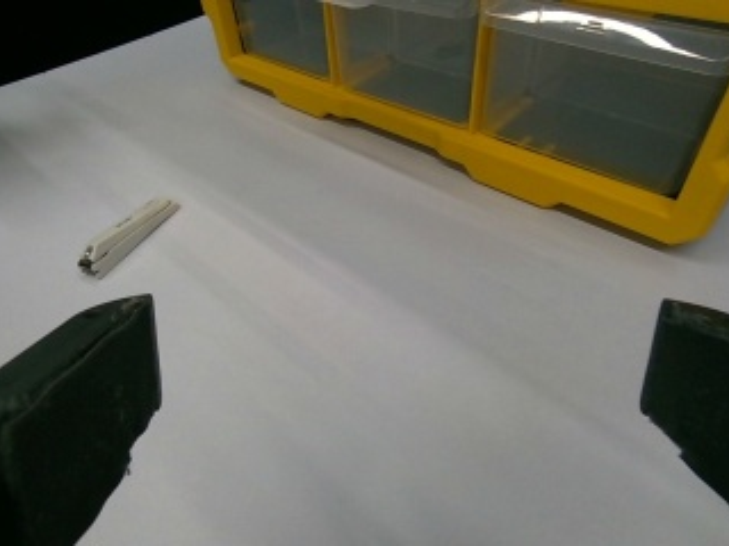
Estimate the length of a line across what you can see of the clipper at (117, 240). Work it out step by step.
True span ≈ 6.7 cm
Endpoints: (84, 271), (165, 198)
Span in pixels = √((165 − 84)² + (271 − 198)²) = 109 px
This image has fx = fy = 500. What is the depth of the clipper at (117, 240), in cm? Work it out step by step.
Depth = focal length × true span ÷ span in pixels = 500 × 6.7 ÷ 109 = 30.7 cm
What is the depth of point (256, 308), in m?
0.252
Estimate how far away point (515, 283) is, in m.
0.247
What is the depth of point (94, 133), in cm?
40.9
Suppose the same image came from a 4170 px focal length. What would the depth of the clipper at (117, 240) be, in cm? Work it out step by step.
Depth = focal length × true span ÷ span in pixels = 4170 × 6.7 ÷ 109 = 256.3 cm
